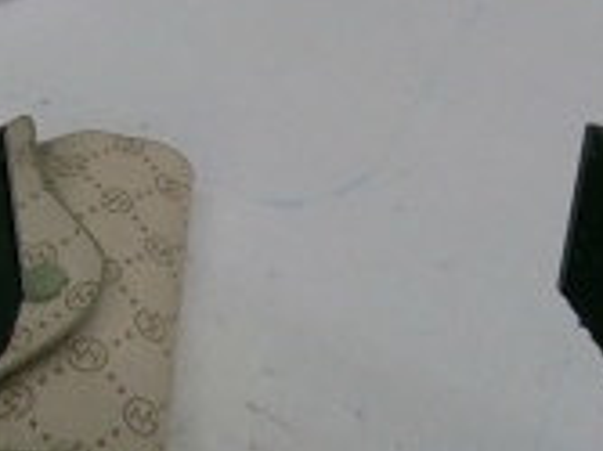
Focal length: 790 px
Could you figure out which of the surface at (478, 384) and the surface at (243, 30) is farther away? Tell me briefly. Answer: The surface at (243, 30) is farther.
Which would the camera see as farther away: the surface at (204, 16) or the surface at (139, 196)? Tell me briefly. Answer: It's the surface at (204, 16).
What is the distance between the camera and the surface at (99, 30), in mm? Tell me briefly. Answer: The surface at (99, 30) sits about 299mm away.
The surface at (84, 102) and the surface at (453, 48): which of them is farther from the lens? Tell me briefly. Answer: The surface at (453, 48) is deeper.
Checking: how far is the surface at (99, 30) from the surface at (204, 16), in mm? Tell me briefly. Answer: Looks like 42mm.
